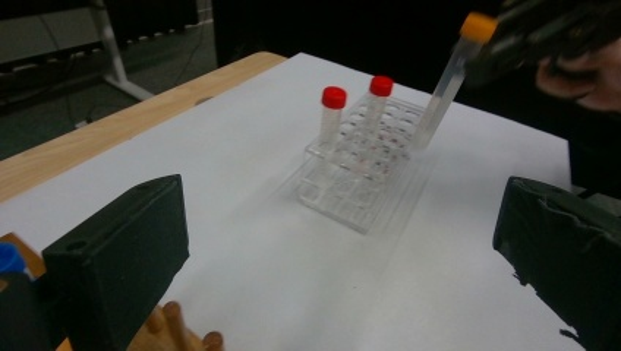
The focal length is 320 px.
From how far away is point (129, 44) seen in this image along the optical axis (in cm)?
212.3

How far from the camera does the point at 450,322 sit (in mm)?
256

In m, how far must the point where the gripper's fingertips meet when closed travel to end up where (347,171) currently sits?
0.179

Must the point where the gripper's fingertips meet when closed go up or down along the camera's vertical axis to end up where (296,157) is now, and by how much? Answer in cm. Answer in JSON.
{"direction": "up", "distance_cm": 3.1}

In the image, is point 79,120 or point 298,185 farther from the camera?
point 79,120

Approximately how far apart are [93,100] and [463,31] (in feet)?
6.010

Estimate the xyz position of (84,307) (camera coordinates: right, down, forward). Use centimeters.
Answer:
(-4.1, 2.4, 5.7)

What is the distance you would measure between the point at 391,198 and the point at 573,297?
0.299 meters

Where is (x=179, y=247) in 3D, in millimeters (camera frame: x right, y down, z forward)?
(-35, 19, 84)

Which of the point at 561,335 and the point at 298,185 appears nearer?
the point at 561,335

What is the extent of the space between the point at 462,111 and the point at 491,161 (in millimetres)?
133

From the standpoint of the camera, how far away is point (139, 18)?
2.088 metres

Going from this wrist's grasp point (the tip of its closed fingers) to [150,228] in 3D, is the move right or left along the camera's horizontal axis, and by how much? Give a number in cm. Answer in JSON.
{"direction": "left", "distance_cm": 4.6}

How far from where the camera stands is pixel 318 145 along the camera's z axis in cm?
29.9

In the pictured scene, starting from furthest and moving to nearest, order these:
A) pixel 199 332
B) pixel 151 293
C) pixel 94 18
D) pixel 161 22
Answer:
pixel 161 22
pixel 94 18
pixel 199 332
pixel 151 293

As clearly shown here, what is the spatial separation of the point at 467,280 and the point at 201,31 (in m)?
2.685

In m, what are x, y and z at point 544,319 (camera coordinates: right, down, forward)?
(0.197, 0.121, 0.266)

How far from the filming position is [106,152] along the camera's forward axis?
37.0 cm

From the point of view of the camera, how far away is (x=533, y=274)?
0.074m

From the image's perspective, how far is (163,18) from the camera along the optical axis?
2228mm

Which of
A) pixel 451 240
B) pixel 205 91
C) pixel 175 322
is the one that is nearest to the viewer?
pixel 175 322

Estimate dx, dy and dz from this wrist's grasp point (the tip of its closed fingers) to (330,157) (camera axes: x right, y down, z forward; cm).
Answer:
(0.8, -2.5, 17.5)

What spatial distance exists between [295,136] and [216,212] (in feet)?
0.534

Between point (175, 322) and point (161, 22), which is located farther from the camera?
point (161, 22)

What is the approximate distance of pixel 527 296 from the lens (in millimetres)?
281

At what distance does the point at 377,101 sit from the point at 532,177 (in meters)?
0.268

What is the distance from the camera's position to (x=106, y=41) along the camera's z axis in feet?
4.945
